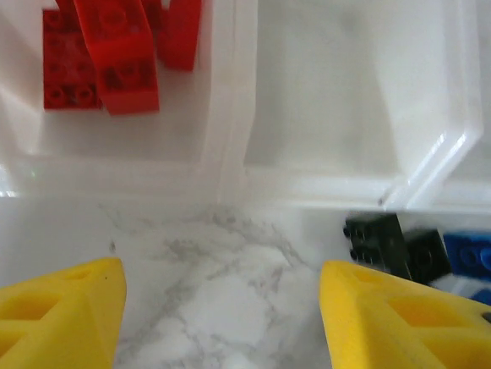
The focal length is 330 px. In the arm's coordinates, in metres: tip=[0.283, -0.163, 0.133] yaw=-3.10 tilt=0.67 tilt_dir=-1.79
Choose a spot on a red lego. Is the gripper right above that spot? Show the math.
Red lego: pixel (69, 68)
Spot straight below the gripper: (186, 241)
Error right in the picture ≈ -0.073 m
Error up in the picture ≈ 0.103 m
Picture right, in the arm's axes = (cos(yaw), sin(yaw)) = (cos(-3.10), sin(-3.10)) = (-0.999, -0.042)
Picture up, in the arm's axes = (-sin(yaw), cos(yaw)) = (0.042, -0.999)
Move = error right × picture right + error up × picture up = -0.073 × (-0.999, -0.042) + 0.103 × (0.042, -0.999) = (0.077, -0.100) m
Target = tip + move = (0.283, -0.163) + (0.077, -0.100) = (0.360, -0.263) m
Length of the move = √(0.077² + (-0.100)²) = 0.126 m
Lined up (within 0.02 m)? 0.126 ≥ 0.02, so no
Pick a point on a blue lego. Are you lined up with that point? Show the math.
Blue lego: pixel (467, 248)
Spot straight below the gripper: (186, 241)
Error right in the picture ≈ 0.196 m
Error up in the picture ≈ -0.004 m
Picture right, in the arm's axes = (cos(yaw), sin(yaw)) = (cos(-3.10), sin(-3.10)) = (-0.999, -0.042)
Picture up, in the arm's axes = (-sin(yaw), cos(yaw)) = (0.042, -0.999)
Move = error right × picture right + error up × picture up = 0.196 × (-0.999, -0.042) + (-0.004) × (0.042, -0.999) = (-0.196, -0.004) m
Target = tip + move = (0.283, -0.163) + (-0.196, -0.004) = (0.087, -0.167) m
Length of the move = √((-0.196)² + (-0.004)²) = 0.196 m
Lined up (within 0.02 m)? 0.196 ≥ 0.02, so no
